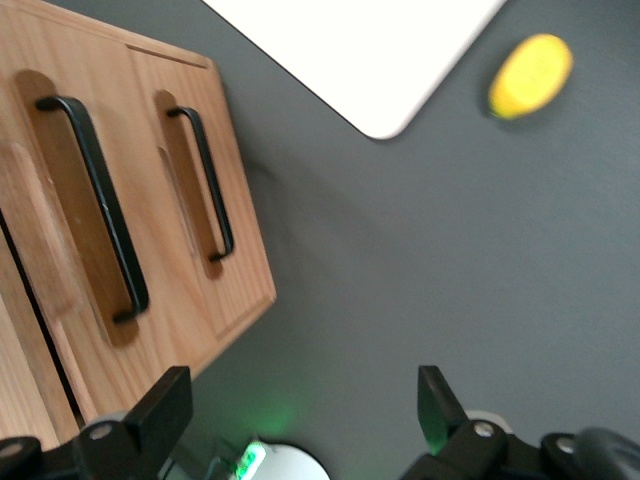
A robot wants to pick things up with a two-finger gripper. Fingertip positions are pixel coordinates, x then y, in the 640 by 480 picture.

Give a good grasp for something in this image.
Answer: [[497, 62], [556, 100]]

